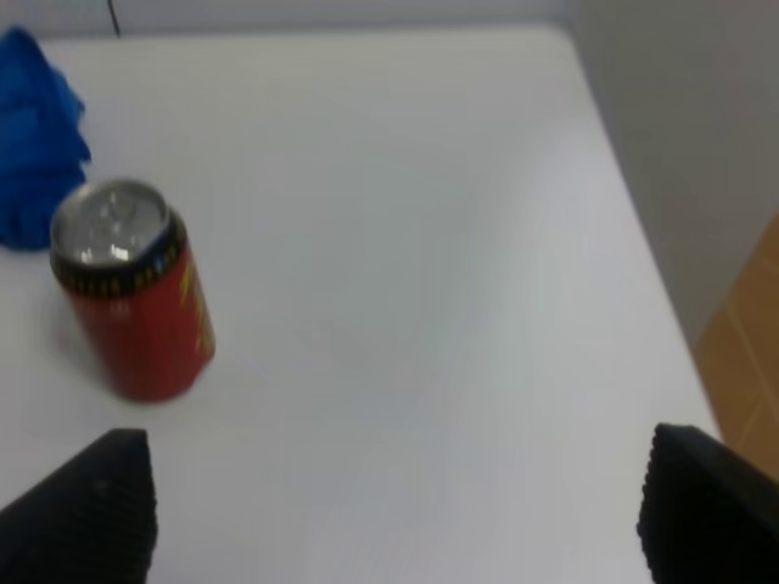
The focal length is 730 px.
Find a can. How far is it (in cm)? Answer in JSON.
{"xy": [132, 293], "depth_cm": 34.1}
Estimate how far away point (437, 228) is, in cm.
50.0
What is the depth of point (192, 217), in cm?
51.2
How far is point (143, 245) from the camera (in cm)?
33.6
